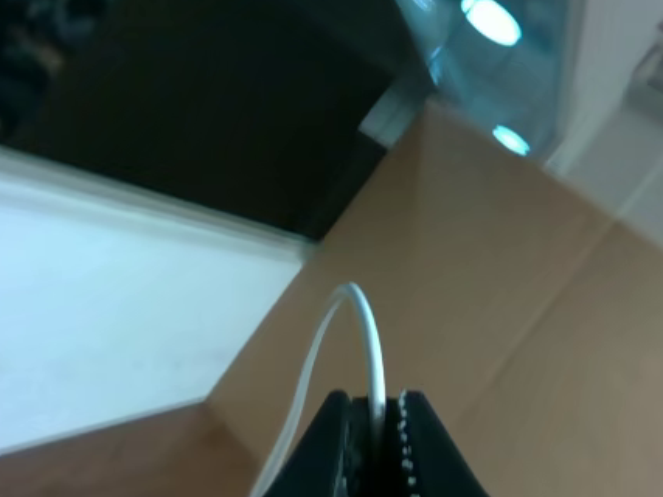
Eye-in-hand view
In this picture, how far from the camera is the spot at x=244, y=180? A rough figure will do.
About 80 cm.
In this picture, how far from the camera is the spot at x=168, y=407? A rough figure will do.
About 98 cm.
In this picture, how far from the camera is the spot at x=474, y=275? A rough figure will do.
About 88 cm.
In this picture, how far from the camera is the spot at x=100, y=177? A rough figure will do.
About 59 cm.
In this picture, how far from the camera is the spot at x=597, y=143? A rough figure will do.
About 312 cm.
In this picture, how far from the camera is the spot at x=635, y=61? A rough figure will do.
About 252 cm.
